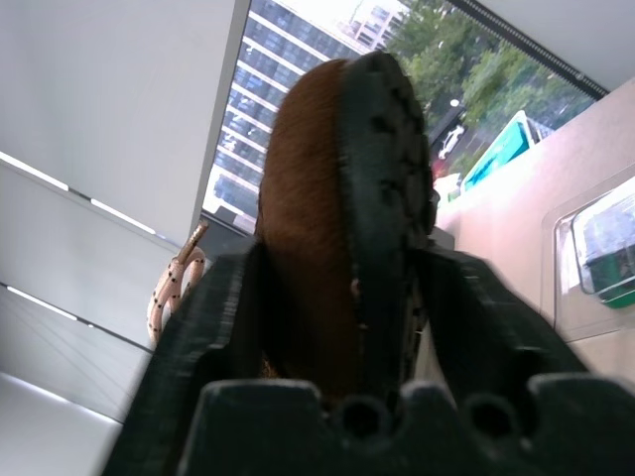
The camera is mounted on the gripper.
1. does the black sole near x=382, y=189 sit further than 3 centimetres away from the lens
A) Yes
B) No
A)
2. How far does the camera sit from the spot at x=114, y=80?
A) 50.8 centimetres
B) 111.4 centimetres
B)
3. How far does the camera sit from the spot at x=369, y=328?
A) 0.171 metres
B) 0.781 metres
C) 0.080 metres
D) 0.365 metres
C)
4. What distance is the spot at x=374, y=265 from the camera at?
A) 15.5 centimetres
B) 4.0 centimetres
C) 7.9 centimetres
C)
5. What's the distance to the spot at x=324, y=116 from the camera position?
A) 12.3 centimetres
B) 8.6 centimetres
B)
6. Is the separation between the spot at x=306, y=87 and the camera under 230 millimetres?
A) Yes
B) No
A)
